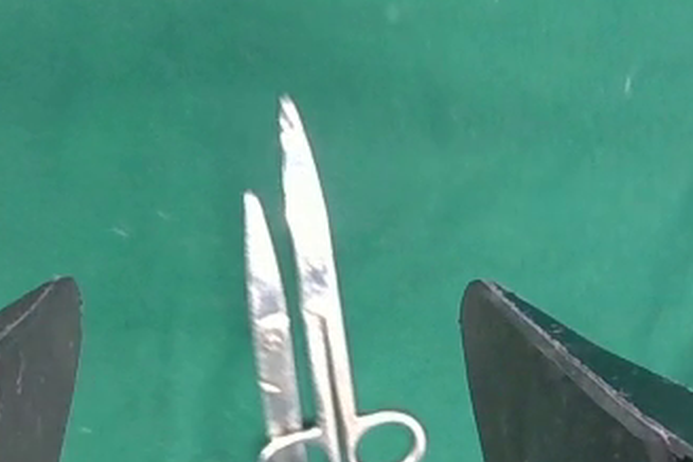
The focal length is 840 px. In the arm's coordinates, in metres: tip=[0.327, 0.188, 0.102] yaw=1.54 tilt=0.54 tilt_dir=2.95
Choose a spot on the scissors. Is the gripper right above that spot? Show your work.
Scissors: at (338, 431)
Spot straight below the gripper: (244, 161)
Error right in the picture ≈ 0.029 m
Error up in the picture ≈ -0.093 m
Picture right, in the arm's axes = (cos(yaw), sin(yaw)) = (cos(1.54), sin(1.54)) = (0.031, 1.000)
Picture up, in the arm's axes = (-sin(yaw), cos(yaw)) = (-1.000, 0.031)
Move = error right * picture right + error up * picture up = 0.029 * (0.031, 1.000) + (-0.093) * (-1.000, 0.031) = (0.094, 0.026) m
Goal = tip + move = (0.327, 0.188) + (0.094, 0.026) = (0.421, 0.214) m
Length of the move = sqrt(0.094^2 + 0.026^2) = 0.098 m
Lined up (within 0.02 m)? 0.098 >= 0.02, so no
